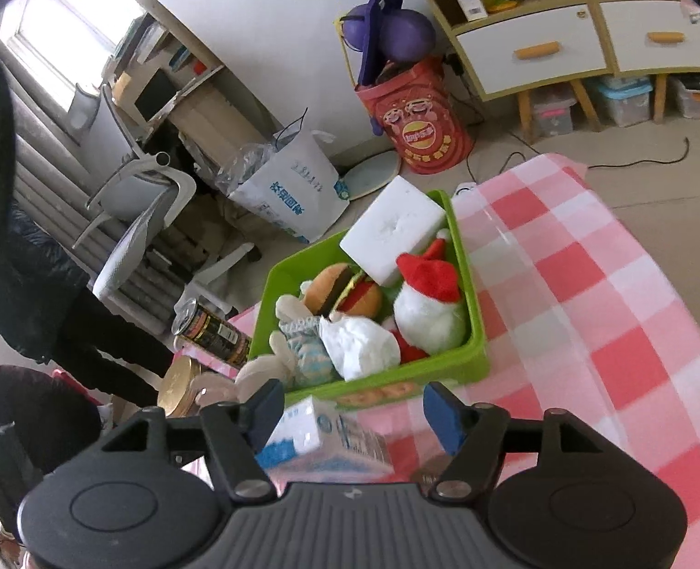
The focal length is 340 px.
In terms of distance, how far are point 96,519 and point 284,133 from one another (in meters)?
1.30

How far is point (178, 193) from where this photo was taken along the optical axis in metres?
1.09

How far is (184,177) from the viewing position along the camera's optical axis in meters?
1.10

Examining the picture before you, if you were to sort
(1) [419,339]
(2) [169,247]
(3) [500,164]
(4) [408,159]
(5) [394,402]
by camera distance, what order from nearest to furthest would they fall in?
1. (1) [419,339]
2. (5) [394,402]
3. (3) [500,164]
4. (4) [408,159]
5. (2) [169,247]

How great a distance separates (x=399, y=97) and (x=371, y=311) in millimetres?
783

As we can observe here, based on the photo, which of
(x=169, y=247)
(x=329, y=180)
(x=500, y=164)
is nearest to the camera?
(x=500, y=164)

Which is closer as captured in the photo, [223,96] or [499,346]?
[499,346]

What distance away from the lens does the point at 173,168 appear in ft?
3.53

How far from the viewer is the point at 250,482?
0.181ft

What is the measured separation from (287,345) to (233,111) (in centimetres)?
129.5

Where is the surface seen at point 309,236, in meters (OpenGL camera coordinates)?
(-0.147, 0.174, -1.221)

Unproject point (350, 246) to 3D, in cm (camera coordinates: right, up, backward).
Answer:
(0.0, 3.9, -35.5)

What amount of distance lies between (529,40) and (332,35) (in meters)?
0.65

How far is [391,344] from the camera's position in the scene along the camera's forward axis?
0.26 meters

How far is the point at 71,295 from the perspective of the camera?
717 mm

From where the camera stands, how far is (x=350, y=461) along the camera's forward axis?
0.731 feet

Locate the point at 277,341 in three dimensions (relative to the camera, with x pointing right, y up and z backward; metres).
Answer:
(-0.071, -0.055, -0.325)

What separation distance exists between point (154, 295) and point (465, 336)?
1.67 m

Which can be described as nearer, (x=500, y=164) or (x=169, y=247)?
(x=500, y=164)

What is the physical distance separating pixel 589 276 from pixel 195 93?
4.586 feet

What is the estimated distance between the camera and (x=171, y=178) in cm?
107.1

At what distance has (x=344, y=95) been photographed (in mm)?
1131

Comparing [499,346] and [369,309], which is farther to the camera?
[369,309]
